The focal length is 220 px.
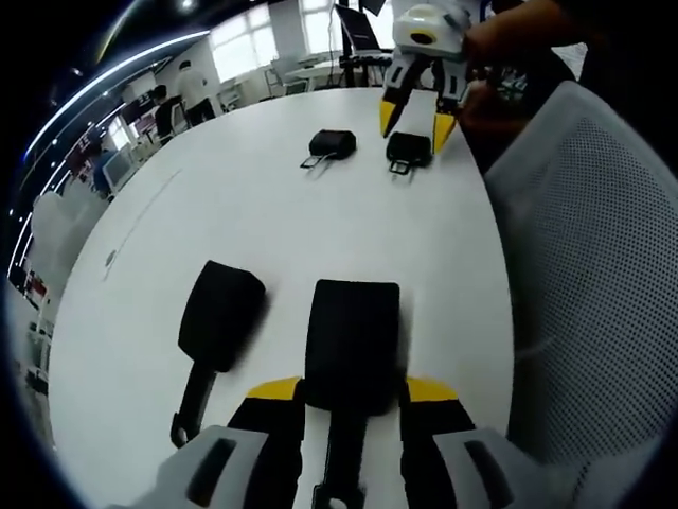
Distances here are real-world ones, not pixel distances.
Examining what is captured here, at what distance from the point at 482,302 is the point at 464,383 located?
0.202ft

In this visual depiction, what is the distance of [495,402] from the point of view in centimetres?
10.9

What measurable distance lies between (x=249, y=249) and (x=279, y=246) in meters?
0.031

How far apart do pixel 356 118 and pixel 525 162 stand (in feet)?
0.960

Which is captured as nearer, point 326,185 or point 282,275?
point 282,275

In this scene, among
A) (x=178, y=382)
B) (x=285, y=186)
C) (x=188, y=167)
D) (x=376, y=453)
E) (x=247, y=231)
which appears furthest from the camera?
(x=188, y=167)

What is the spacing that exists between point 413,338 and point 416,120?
1.191ft

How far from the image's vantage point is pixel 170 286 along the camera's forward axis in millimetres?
184

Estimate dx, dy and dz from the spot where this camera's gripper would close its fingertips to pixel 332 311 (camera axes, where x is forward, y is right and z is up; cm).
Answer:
(0.8, -1.4, 3.5)

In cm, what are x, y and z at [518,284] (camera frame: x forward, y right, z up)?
(16.4, 15.4, -1.4)

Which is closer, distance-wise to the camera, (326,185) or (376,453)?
(376,453)

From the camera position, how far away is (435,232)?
18.5 cm

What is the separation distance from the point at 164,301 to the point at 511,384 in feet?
1.040

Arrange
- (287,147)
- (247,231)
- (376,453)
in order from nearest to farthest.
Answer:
(376,453)
(247,231)
(287,147)

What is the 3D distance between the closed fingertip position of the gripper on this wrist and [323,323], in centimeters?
3.4

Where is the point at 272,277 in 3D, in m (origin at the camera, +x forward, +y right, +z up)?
(0.177, -0.063, -0.006)

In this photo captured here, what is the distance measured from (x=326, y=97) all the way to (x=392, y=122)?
363 millimetres

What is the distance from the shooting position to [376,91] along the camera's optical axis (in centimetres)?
44.8

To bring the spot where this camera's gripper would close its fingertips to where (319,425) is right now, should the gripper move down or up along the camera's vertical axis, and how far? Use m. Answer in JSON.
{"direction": "down", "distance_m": 0.039}

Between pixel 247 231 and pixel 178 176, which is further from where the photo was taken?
pixel 178 176

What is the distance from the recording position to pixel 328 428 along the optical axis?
0.115m

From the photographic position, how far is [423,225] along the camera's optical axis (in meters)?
0.190

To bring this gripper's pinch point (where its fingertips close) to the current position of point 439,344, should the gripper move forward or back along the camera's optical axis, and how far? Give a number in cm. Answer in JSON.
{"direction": "forward", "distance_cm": 2.1}

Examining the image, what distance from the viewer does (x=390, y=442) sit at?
0.107m

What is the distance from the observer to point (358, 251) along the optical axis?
182mm

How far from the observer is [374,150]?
10.46 inches

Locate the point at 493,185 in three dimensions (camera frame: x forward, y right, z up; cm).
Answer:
(21.4, 16.9, 10.0)
